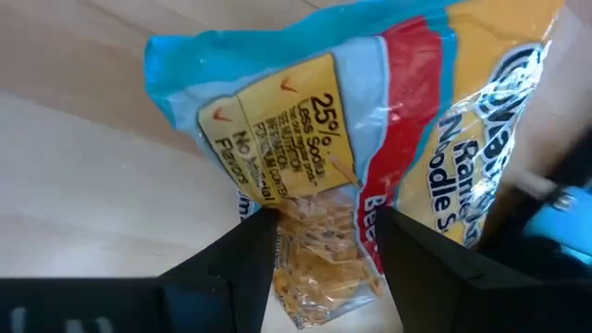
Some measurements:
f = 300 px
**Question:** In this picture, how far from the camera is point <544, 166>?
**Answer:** 18.1 centimeters

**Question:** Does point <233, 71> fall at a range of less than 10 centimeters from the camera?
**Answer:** yes

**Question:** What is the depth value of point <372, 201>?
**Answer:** 10.4 centimeters

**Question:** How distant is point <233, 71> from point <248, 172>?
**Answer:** 3.0 centimeters

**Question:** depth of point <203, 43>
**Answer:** 8.0 centimeters

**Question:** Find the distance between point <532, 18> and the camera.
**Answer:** 8.6 centimeters

